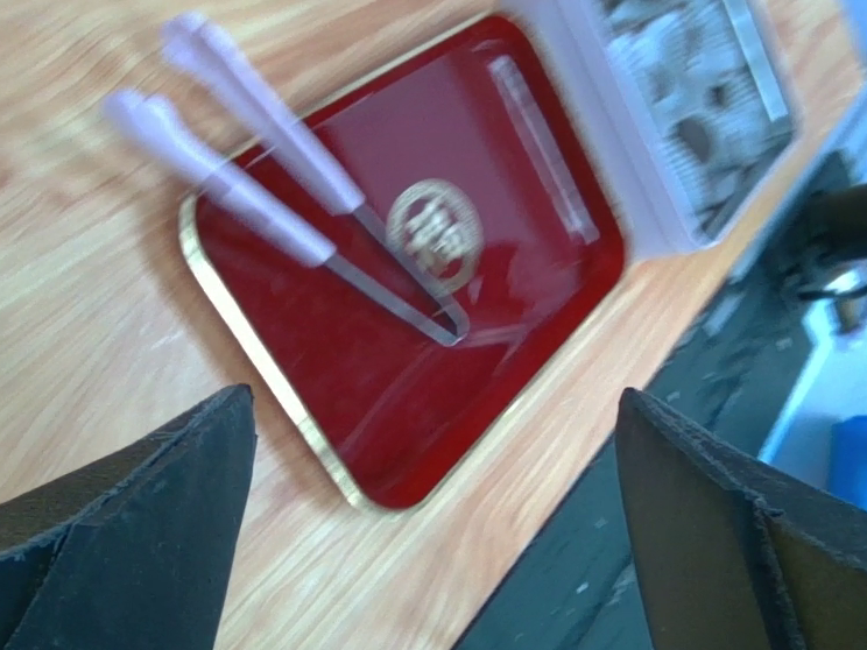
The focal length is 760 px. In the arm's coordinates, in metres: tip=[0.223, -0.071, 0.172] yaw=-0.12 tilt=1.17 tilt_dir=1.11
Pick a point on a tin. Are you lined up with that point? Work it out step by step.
Tin: pixel (689, 65)
Where the gripper would land, going straight down: (154, 429)
Gap right in the image: about 0.320 m
Gap up in the image: about 0.245 m
Image right, in the arm's axes = (cos(yaw), sin(yaw)) = (cos(-0.12), sin(-0.12)) = (0.993, -0.120)
Image up, in the arm's axes = (-sin(yaw), cos(yaw)) = (0.120, 0.993)
Move = gap right * image right + gap up * image up = 0.320 * (0.993, -0.120) + 0.245 * (0.120, 0.993) = (0.347, 0.205) m
Goal = tip + move = (0.223, -0.071) + (0.347, 0.205) = (0.570, 0.134) m
Distance to move = sqrt(0.347^2 + 0.205^2) = 0.403 m
Lined up (within 0.02 m)? 0.403 >= 0.02, so no
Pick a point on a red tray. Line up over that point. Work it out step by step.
Red tray: pixel (470, 344)
Where the gripper would land, going straight down: (154, 429)
Gap right in the image: about 0.153 m
Gap up in the image: about 0.047 m
Image right, in the arm's axes = (cos(yaw), sin(yaw)) = (cos(-0.12), sin(-0.12)) = (0.993, -0.120)
Image up, in the arm's axes = (-sin(yaw), cos(yaw)) = (0.120, 0.993)
Move = gap right * image right + gap up * image up = 0.153 * (0.993, -0.120) + 0.047 * (0.120, 0.993) = (0.158, 0.028) m
Goal = tip + move = (0.223, -0.071) + (0.158, 0.028) = (0.381, -0.043) m
Distance to move = sqrt(0.158^2 + 0.028^2) = 0.160 m
Lined up before the move (within 0.02 m)? 0.160 >= 0.02, so no
